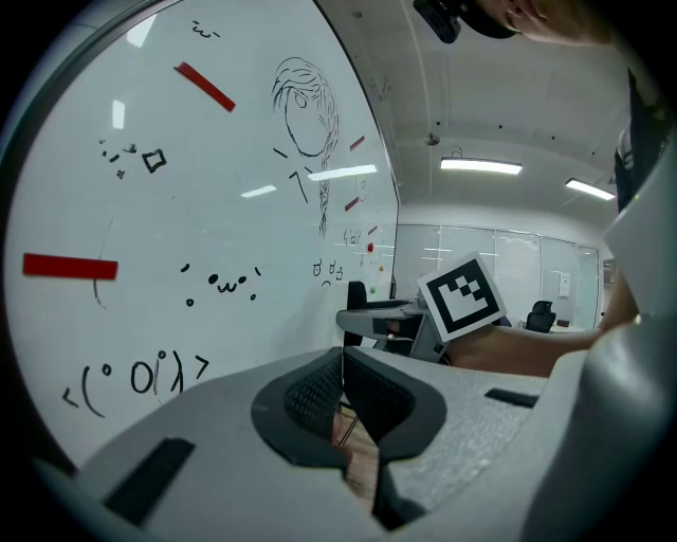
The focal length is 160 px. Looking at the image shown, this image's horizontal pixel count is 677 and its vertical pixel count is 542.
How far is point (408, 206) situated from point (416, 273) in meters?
1.40

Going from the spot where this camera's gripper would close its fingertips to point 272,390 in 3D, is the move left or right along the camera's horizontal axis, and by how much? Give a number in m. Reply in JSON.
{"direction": "left", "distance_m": 0.035}

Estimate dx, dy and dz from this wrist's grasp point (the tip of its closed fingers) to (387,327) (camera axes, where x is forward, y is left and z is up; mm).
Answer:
(58, -46, -11)

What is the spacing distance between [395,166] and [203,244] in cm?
318.0

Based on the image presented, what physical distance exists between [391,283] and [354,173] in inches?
31.84

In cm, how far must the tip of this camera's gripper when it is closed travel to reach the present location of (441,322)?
8.5

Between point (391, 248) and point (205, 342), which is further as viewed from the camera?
point (391, 248)

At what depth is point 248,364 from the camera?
0.14m

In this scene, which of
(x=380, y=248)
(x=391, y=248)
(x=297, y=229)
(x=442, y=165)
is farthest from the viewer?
(x=442, y=165)

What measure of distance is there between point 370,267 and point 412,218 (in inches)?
119.33

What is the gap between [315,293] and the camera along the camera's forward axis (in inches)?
9.37

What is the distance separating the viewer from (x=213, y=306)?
106 mm

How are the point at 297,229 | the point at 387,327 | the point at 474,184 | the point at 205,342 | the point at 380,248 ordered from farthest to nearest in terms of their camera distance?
the point at 474,184, the point at 380,248, the point at 297,229, the point at 387,327, the point at 205,342

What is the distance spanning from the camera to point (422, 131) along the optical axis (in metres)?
1.67

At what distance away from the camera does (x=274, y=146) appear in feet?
0.45

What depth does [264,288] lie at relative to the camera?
153 millimetres

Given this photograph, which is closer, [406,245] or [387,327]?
[387,327]

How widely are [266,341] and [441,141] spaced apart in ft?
9.54

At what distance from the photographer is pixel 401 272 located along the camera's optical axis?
2979 millimetres

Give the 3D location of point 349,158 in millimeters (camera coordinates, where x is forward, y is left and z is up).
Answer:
(296, -22, 234)

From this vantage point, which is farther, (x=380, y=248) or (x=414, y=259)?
(x=414, y=259)

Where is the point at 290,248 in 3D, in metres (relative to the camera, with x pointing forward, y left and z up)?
(0.181, 0.057, 0.025)

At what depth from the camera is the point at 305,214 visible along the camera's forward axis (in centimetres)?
19.7

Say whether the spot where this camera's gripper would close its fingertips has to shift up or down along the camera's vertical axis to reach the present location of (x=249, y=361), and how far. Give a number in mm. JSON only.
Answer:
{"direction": "down", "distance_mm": 40}

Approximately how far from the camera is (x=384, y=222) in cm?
65.3

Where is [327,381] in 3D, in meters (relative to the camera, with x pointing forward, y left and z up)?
(0.080, 0.007, -0.064)

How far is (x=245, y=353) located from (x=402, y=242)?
326.3 cm
